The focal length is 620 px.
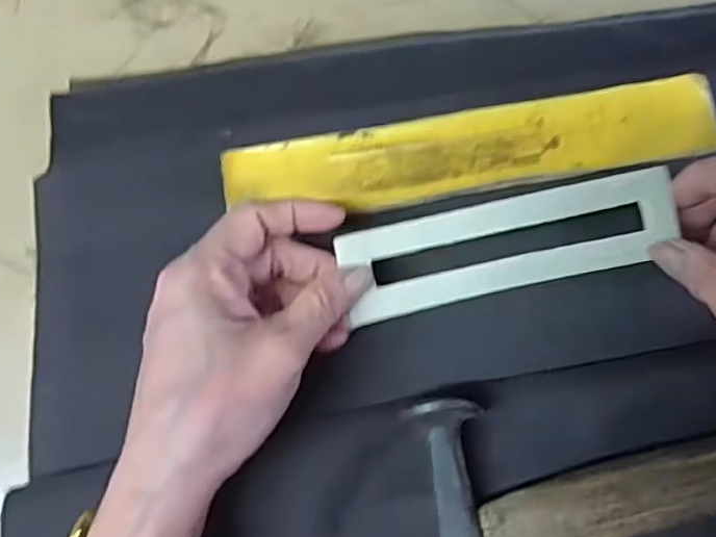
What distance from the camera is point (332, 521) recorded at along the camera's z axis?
0.996ft

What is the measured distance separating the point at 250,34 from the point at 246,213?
0.17m

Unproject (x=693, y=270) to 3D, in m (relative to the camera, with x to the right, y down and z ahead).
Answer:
(0.142, 0.001, 0.247)

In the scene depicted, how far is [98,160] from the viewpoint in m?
0.37

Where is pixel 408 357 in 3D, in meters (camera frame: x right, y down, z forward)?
(0.028, 0.043, 0.324)

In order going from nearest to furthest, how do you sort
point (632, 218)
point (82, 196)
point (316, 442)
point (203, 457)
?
point (203, 457) → point (632, 218) → point (316, 442) → point (82, 196)

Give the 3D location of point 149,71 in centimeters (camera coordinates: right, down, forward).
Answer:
(-12.7, -12.5, 39.6)

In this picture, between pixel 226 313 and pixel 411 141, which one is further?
pixel 411 141

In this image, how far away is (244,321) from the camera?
10.57 inches

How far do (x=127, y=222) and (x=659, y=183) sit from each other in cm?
27.5

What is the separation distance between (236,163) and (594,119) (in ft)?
0.65

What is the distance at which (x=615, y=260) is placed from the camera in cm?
28.3

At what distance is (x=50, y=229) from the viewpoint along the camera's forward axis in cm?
35.5

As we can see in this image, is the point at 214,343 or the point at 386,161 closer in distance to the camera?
the point at 214,343

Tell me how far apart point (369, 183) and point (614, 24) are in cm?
18.2

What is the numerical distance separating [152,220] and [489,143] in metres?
0.19

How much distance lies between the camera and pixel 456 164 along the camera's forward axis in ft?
1.08

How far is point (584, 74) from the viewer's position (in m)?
0.35

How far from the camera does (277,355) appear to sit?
263 millimetres

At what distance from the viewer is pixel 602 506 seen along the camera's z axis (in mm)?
265

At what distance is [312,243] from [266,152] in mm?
65

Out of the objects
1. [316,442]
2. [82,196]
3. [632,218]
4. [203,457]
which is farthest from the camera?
[82,196]

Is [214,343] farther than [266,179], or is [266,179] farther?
[266,179]
